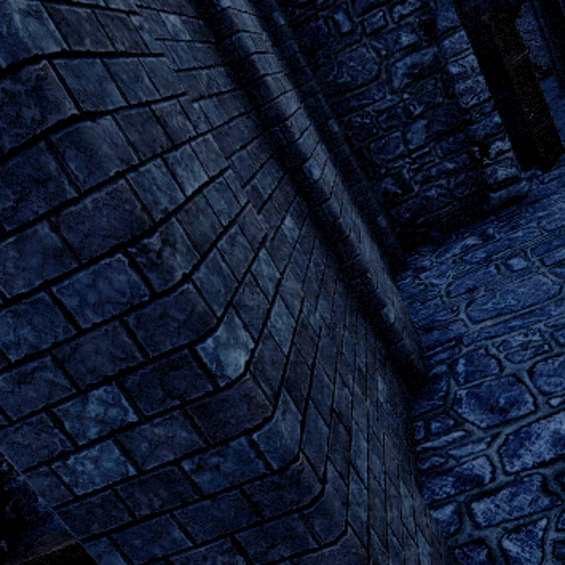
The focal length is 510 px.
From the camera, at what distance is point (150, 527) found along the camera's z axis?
81.9 inches

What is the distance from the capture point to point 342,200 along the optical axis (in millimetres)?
4778

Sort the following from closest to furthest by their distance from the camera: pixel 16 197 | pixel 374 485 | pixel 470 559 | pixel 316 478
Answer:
1. pixel 16 197
2. pixel 316 478
3. pixel 374 485
4. pixel 470 559

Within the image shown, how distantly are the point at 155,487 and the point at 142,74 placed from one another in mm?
1542

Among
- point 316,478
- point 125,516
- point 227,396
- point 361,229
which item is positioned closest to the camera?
point 227,396

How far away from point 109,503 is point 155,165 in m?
1.26

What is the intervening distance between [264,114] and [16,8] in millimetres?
2745

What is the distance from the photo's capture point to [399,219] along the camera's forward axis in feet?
25.3

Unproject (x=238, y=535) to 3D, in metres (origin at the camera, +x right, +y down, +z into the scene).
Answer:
(-0.15, 0.92, 2.03)

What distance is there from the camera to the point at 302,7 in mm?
6651

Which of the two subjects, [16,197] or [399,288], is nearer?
[16,197]

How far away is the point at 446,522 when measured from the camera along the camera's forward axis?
11.7 feet

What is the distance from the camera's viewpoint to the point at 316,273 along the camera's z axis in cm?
375

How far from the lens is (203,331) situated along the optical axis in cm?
170

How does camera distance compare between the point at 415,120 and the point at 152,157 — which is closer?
the point at 152,157

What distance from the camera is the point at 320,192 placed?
4240mm

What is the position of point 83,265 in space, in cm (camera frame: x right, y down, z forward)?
(-60, -6, 164)

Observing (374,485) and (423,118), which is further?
(423,118)

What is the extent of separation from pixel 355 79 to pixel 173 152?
5729 millimetres

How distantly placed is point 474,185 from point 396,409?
4.39 meters

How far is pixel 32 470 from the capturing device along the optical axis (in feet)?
6.69

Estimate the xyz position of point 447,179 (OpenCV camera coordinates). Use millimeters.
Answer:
(2492, -1563, 7312)

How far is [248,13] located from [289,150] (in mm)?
1374
